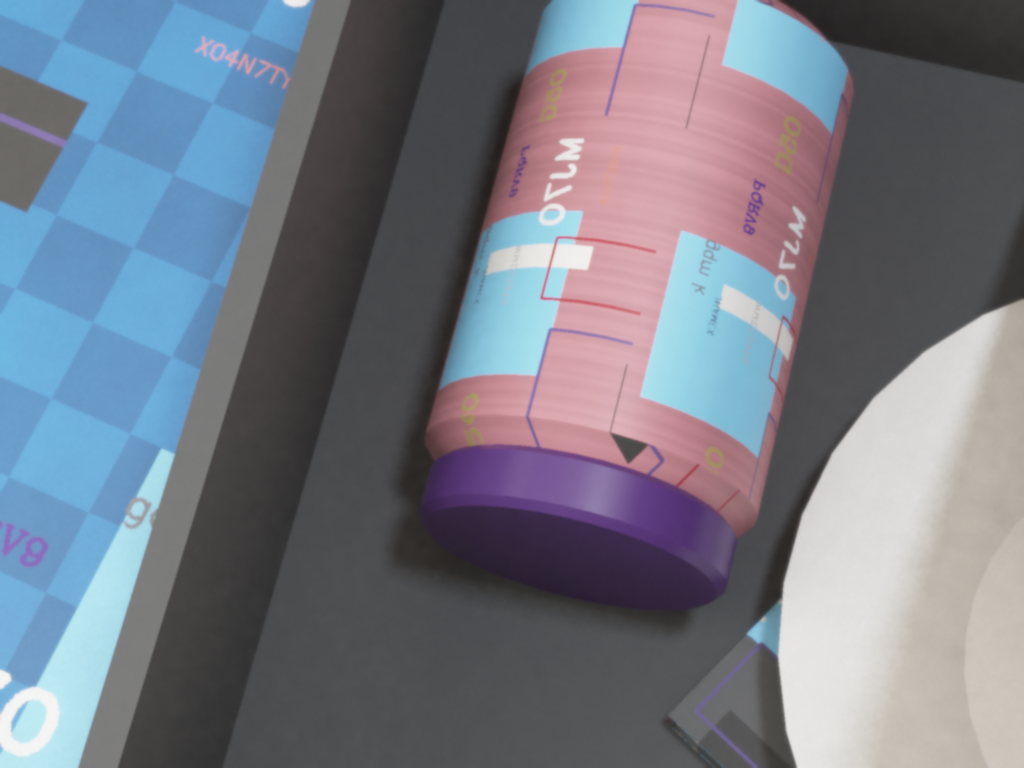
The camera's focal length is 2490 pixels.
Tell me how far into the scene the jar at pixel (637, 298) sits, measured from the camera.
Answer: Looks like 562 mm.
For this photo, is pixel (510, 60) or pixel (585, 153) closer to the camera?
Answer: That's pixel (585, 153).
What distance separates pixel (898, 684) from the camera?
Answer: Approximately 586 mm.
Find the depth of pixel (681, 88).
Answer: Approximately 579 mm.
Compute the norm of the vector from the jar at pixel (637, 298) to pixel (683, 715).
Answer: 108 mm
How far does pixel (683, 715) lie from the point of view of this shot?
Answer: I'd say 602 mm.
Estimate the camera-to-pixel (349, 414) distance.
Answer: Looks like 639 mm.
